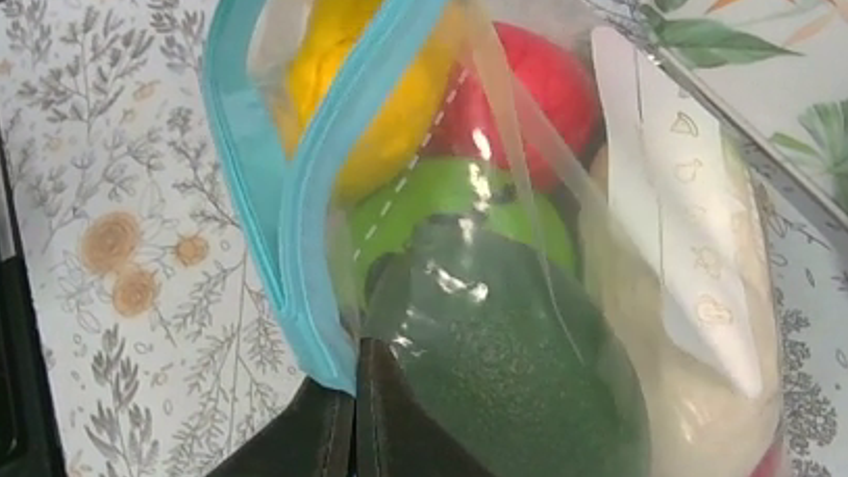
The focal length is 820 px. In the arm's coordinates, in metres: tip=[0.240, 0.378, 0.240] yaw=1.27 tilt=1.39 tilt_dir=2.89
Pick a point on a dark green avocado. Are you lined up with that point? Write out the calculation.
Dark green avocado: at (519, 369)
Spot straight below the gripper: (357, 358)
Error right in the picture ≈ 0.025 m
Error up in the picture ≈ 0.008 m
Picture right, in the arm's axes = (cos(yaw), sin(yaw)) = (cos(1.27), sin(1.27)) = (0.296, 0.955)
Picture up, in the arm's axes = (-sin(yaw), cos(yaw)) = (-0.955, 0.296)
Move = error right · picture right + error up · picture up = 0.025 · (0.296, 0.955) + 0.008 · (-0.955, 0.296) = (0.000, 0.026) m
Target = tip + move = (0.240, 0.378) + (0.000, 0.026) = (0.240, 0.404) m
Distance to move = √(0.000² + 0.026²) = 0.026 m
Lined up (within 0.02 m)? 0.026 ≥ 0.02, so no
